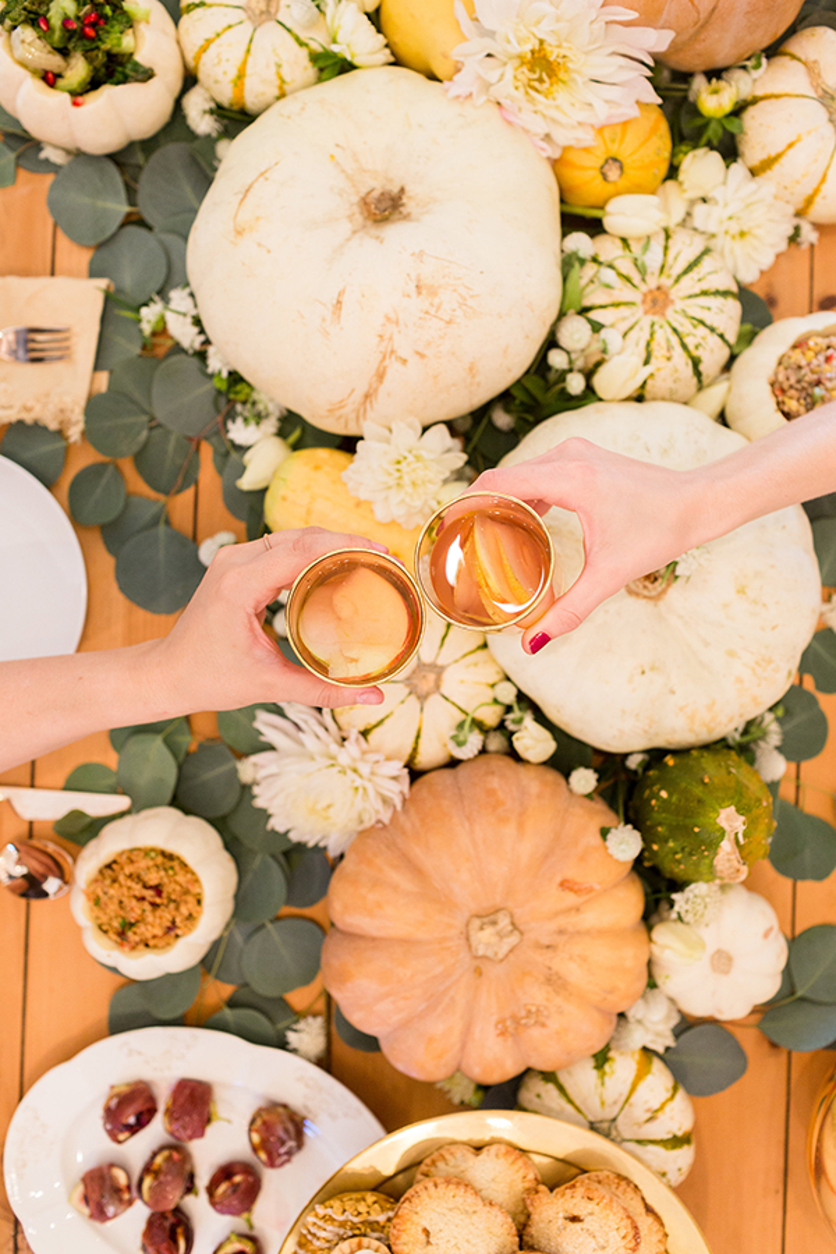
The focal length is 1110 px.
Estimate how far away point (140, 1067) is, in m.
0.885
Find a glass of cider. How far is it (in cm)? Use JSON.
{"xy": [486, 562], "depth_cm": 67.2}
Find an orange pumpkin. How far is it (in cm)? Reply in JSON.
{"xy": [486, 927], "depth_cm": 79.9}
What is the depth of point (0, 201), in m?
0.919
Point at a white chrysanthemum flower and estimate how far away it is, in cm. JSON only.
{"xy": [322, 779], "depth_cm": 81.4}
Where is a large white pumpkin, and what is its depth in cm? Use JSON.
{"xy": [378, 251], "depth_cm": 75.9}
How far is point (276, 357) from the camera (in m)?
0.797
